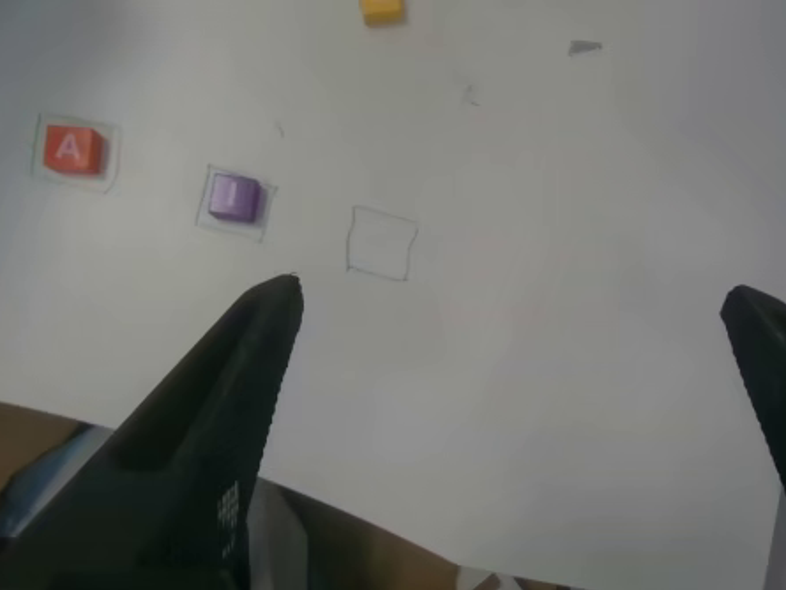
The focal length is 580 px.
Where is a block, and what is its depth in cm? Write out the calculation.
Location: (73, 142)
Opposite edges: (73, 128), (73, 173)
Apparent size = 173 - 128 = 45 px
Physical size ≈ 3.2 cm
Depth = focal length * physical size / apparent size = 580 * 3.2 / 45 = 41.2 cm
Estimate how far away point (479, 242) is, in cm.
44.8
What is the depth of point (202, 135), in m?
0.424
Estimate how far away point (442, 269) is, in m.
0.443
